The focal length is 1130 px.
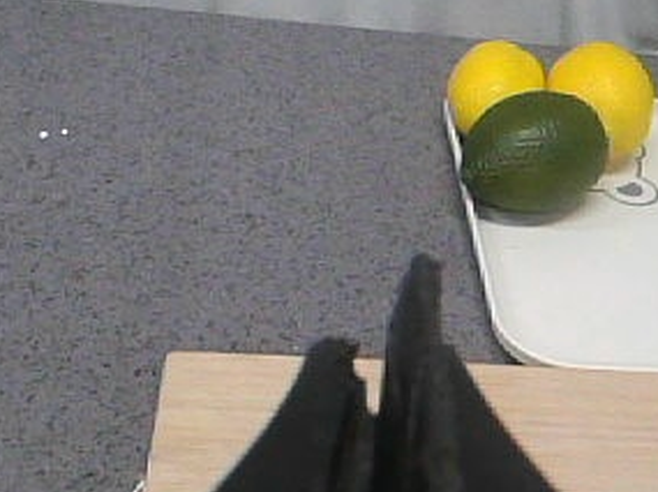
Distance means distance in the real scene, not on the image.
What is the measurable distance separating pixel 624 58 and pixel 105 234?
0.31 m

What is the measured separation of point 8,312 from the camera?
52.0 cm

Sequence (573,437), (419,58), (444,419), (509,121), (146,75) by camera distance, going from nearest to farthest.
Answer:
(444,419), (573,437), (509,121), (146,75), (419,58)

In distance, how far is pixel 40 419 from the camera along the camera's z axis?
46.9cm

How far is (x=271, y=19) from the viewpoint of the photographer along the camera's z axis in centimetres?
79.5

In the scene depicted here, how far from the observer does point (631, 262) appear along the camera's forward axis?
1.943ft

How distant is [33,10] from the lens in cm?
77.0

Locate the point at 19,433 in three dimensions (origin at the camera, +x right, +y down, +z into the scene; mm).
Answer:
(-121, 73, 463)

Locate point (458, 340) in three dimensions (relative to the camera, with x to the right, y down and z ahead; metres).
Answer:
(0.060, 0.044, 0.529)

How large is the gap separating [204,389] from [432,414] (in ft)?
1.23

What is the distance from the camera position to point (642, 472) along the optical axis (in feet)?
1.49

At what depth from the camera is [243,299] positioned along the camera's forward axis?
54.2 centimetres

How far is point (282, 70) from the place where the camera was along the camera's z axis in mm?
735

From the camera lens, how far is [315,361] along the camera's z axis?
0.12 metres

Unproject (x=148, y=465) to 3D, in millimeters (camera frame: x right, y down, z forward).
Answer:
(-67, 81, 436)

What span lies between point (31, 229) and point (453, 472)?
0.51m

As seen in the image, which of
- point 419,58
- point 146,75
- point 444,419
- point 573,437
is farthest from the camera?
point 419,58

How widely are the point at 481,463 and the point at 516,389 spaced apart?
40.0 centimetres

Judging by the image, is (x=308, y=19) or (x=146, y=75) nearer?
(x=146, y=75)

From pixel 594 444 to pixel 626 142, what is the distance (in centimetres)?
23.4

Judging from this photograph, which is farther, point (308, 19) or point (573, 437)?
point (308, 19)

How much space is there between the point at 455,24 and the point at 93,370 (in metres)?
0.42
